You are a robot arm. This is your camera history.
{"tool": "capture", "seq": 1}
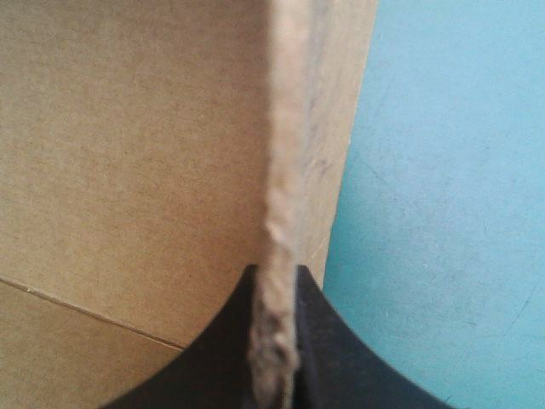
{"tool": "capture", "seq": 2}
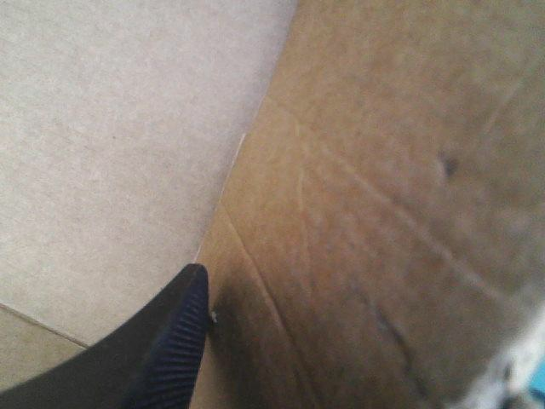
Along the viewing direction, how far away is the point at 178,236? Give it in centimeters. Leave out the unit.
17.2
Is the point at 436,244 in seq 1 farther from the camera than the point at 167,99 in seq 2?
Yes.
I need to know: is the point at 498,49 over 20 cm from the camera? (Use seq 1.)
Yes.
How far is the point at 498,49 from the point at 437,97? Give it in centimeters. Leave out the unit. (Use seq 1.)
5.5
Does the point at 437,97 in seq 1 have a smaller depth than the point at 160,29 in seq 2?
No.
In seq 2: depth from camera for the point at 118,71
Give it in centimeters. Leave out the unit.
15.7
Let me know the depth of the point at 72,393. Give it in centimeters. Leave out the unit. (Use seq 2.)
6.1
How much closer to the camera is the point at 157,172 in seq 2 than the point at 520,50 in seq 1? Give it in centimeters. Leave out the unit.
14.0
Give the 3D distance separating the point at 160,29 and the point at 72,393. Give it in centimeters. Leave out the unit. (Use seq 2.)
12.4
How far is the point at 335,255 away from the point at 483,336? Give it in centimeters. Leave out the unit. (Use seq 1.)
11.3
